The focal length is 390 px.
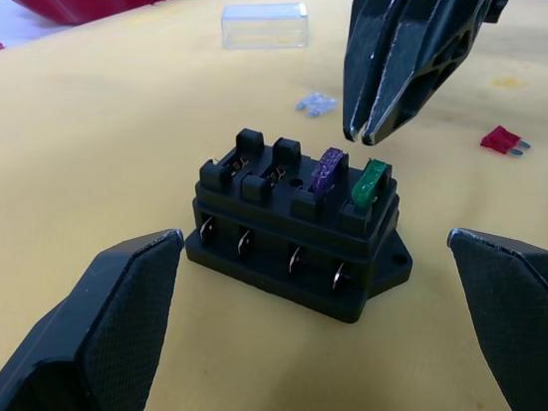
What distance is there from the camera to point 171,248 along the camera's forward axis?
9.4 centimetres

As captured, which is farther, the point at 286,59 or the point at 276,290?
the point at 286,59

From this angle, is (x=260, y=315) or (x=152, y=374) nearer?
(x=152, y=374)

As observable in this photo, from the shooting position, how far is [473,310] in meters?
0.092

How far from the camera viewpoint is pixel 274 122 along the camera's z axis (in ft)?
0.716

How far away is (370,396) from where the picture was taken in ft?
0.340

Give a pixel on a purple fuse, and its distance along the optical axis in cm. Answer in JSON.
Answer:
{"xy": [329, 170], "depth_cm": 12.5}

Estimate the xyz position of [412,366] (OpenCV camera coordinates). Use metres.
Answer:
(0.039, 0.045, 0.109)

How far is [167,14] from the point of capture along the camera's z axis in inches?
15.16

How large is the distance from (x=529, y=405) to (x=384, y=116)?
0.231ft

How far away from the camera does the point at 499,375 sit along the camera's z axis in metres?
0.079

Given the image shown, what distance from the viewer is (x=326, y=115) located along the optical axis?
223 millimetres

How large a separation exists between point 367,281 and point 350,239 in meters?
0.016

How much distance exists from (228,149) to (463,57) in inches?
4.55

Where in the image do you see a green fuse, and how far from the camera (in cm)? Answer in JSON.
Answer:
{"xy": [368, 184], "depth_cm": 11.6}

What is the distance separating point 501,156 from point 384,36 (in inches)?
4.71

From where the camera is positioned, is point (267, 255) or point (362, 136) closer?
point (362, 136)

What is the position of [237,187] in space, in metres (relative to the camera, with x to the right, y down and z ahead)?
(-0.012, -0.006, 0.132)

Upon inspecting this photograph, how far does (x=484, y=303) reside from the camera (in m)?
0.086
